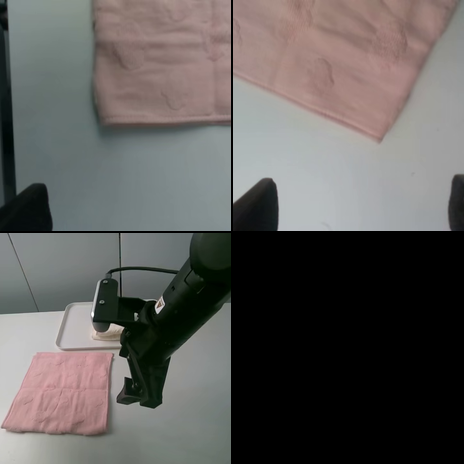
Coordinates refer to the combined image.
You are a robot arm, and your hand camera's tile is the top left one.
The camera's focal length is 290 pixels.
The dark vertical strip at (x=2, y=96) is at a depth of 272 mm.
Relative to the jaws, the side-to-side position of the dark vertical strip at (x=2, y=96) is 135 mm to the left.
